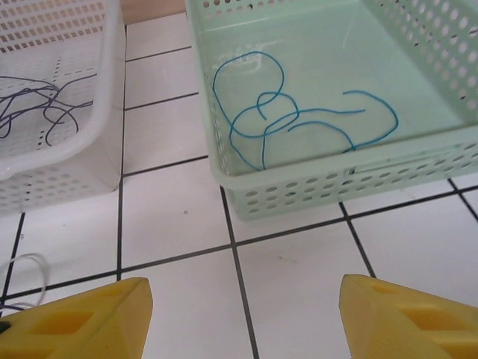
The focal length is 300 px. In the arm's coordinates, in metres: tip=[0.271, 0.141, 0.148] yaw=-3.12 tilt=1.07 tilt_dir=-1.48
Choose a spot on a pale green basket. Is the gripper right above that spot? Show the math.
Pale green basket: pixel (336, 183)
Spot straight below the gripper: (270, 342)
Gap right in the image ~ 0.058 m
Gap up in the image ~ 0.102 m
Image right, in the arm's axes = (cos(yaw), sin(yaw)) = (cos(-3.12), sin(-3.12)) = (-1.000, -0.022)
Image up, in the arm's axes = (-sin(yaw), cos(yaw)) = (0.022, -1.000)
Move = gap right * image right + gap up * image up = 0.058 * (-1.000, -0.022) + 0.102 * (0.022, -1.000) = (-0.056, -0.103) m
New position = tip + move = (0.271, 0.141) + (-0.056, -0.103) = (0.215, 0.038) m
Length of the move = sqrt((-0.056)**2 + (-0.103)**2) = 0.117 m
Lined up (within 0.02 m)? 0.117 >= 0.02, so no
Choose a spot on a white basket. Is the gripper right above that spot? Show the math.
White basket: pixel (82, 161)
Spot straight below the gripper: (270, 342)
Gap right in the image ~ -0.131 m
Gap up in the image ~ 0.116 m
Image right, in the arm's axes = (cos(yaw), sin(yaw)) = (cos(-3.12), sin(-3.12)) = (-1.000, -0.022)
Image up, in the arm's axes = (-sin(yaw), cos(yaw)) = (0.022, -1.000)
Move = gap right * image right + gap up * image up = -0.131 * (-1.000, -0.022) + 0.116 * (0.022, -1.000) = (0.134, -0.113) m
New position = tip + move = (0.271, 0.141) + (0.134, -0.113) = (0.405, 0.028) m
Length of the move = sqrt(0.134**2 + (-0.113)**2) = 0.175 m
Lined up (within 0.02 m)? 0.175 >= 0.02, so no
